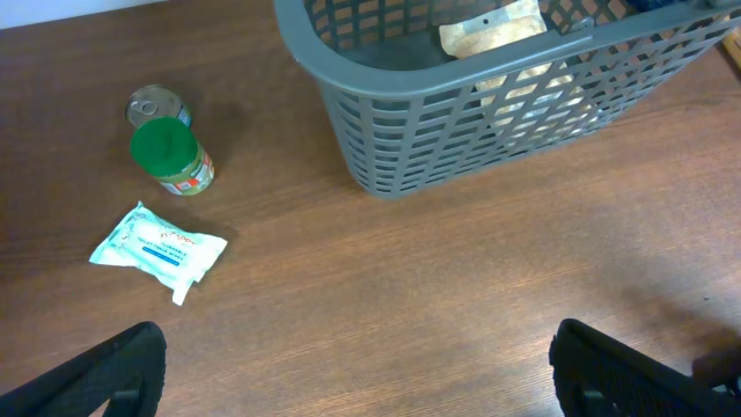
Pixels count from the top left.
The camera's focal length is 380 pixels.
Query: I need the width of the container @ (x=168, y=152). In centimeters, please. Just the number.
Result: 6.2
Query: What distance is the can @ (x=155, y=103) from the camera at in centimeters? Just the number.
Result: 49.3
Query: What is the Euclidean distance between the can @ (x=155, y=103) and the container @ (x=168, y=152) in centimeters? Just the number.
Result: 12.5
